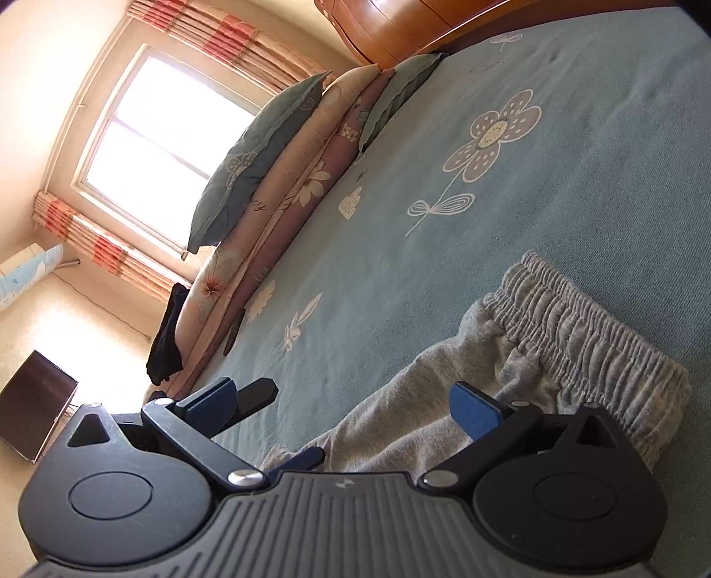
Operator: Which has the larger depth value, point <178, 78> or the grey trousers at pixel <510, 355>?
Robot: Point <178, 78>
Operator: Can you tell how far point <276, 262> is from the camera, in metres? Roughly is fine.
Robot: About 1.05 metres
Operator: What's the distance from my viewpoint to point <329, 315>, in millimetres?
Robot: About 450 millimetres
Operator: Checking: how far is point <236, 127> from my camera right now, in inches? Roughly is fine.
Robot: About 88 inches
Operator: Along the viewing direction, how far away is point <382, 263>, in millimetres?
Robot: About 397 millimetres
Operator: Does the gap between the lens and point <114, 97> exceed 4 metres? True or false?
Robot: False
